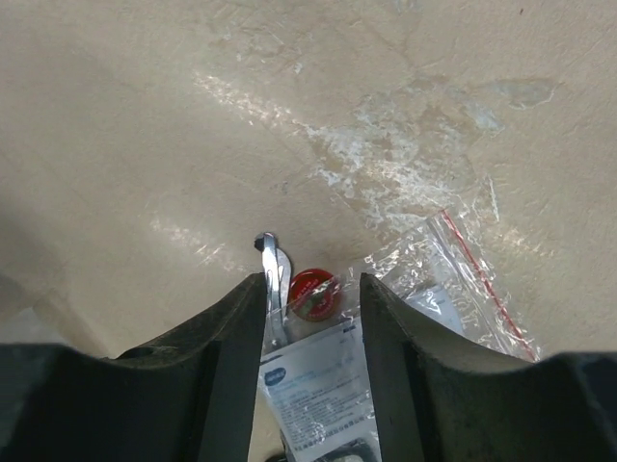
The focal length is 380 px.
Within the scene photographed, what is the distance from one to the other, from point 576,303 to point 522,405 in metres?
0.175

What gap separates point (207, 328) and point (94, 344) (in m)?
0.155

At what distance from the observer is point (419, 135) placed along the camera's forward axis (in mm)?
180

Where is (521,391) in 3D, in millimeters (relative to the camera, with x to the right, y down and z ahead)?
(20, 15, 37)

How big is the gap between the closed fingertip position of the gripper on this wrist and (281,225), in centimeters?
4.9

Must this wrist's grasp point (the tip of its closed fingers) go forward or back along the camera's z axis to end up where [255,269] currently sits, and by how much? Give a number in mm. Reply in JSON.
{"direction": "forward", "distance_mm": 43}

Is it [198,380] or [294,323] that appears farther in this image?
[294,323]

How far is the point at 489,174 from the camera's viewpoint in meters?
0.178

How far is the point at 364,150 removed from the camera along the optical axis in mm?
183

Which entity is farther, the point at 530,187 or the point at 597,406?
the point at 530,187

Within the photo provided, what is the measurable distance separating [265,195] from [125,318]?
10.1cm

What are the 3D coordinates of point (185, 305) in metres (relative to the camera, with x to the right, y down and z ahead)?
(-0.068, 0.036, 0.198)

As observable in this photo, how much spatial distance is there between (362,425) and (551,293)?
109mm

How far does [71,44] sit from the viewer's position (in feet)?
0.638

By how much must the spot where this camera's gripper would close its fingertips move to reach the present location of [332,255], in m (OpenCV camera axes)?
(0.009, -0.009, 0.039)

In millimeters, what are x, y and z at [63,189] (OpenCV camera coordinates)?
(-136, -26, 201)

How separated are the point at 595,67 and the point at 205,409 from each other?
209mm

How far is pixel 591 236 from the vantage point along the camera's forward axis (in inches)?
6.89

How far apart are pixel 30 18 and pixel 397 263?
22.8 centimetres

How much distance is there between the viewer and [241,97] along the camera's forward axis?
0.187 meters

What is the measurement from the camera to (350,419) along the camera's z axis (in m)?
0.176

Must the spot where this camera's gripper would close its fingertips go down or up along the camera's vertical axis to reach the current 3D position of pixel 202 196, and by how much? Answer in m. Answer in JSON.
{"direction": "up", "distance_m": 0.038}

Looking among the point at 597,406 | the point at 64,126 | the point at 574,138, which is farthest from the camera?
the point at 64,126

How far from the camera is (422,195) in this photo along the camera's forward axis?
0.596ft

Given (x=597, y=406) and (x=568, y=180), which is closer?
(x=597, y=406)

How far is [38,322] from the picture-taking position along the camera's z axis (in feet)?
0.682

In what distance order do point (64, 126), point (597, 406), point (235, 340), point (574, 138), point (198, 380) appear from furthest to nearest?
point (64, 126) > point (574, 138) > point (235, 340) > point (198, 380) > point (597, 406)
